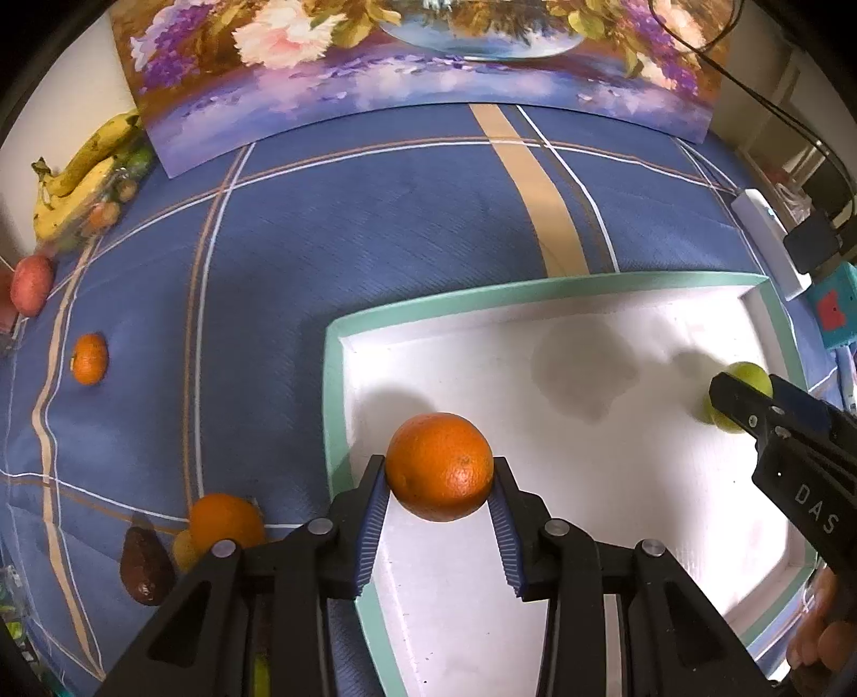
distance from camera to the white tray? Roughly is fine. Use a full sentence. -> The white tray sits 12 centimetres from the camera.
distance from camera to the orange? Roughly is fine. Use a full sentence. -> The orange sits 9 centimetres from the camera.
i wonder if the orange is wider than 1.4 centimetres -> yes
